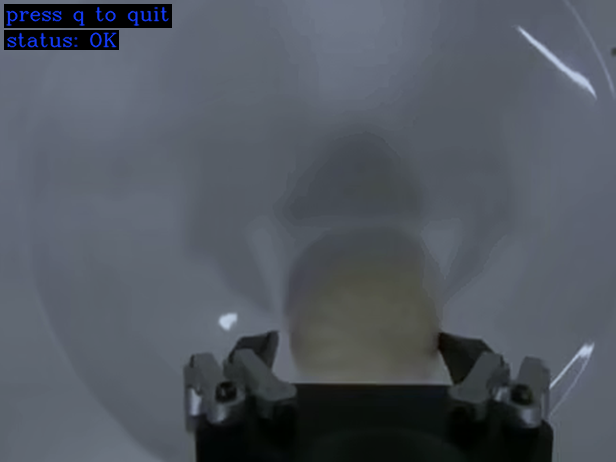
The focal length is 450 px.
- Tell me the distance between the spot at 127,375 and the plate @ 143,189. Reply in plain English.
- About 100 millimeters, straight-line.
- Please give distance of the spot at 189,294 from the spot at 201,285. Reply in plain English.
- They're about 8 millimeters apart.
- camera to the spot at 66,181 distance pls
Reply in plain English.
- 241 millimeters or so.
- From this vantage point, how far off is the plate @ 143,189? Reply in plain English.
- I'd say 241 millimeters.
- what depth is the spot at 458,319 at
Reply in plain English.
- The depth is 249 millimeters.
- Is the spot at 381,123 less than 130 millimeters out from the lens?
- Nope
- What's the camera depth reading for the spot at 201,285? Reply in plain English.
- It's 246 millimeters away.
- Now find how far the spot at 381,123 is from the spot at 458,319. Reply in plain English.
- ~119 millimeters
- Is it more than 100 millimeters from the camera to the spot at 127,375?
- Yep
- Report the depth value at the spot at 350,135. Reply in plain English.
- Estimated at 241 millimeters.
